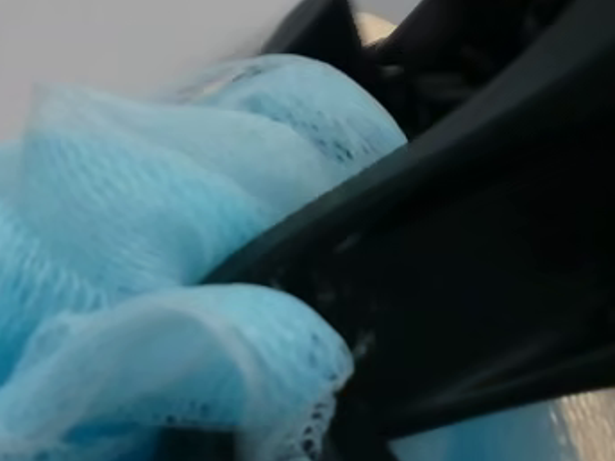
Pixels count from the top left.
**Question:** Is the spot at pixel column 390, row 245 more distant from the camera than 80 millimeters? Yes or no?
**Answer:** Yes.

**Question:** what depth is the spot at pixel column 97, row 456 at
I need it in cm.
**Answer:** The spot at pixel column 97, row 456 is at a depth of 11.0 centimeters.

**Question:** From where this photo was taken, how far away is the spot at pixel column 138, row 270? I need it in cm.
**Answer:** Along the camera's viewing axis, the spot at pixel column 138, row 270 is 12.0 centimeters out.

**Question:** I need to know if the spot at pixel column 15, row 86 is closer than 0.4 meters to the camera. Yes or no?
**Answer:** No.

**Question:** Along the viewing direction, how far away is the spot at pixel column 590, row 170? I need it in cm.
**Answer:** The spot at pixel column 590, row 170 sits 11.3 centimeters from the camera.

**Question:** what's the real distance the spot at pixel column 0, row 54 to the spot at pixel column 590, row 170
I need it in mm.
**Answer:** The spot at pixel column 590, row 170 lies at a distance from the spot at pixel column 0, row 54 of about 464 millimeters.

